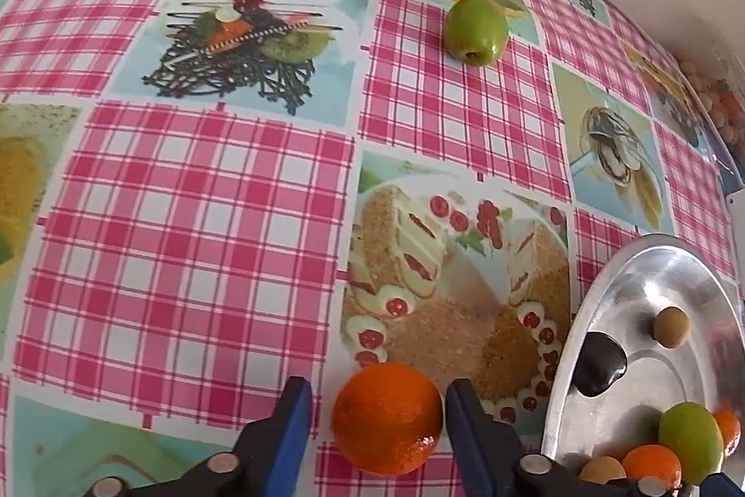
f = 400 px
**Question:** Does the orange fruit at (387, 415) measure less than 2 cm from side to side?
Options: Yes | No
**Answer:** No

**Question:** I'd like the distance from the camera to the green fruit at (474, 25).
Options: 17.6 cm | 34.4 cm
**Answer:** 17.6 cm

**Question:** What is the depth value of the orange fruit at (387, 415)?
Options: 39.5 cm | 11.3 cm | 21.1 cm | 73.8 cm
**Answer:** 11.3 cm

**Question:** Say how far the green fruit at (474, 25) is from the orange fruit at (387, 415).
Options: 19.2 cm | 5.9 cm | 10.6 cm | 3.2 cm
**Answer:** 19.2 cm

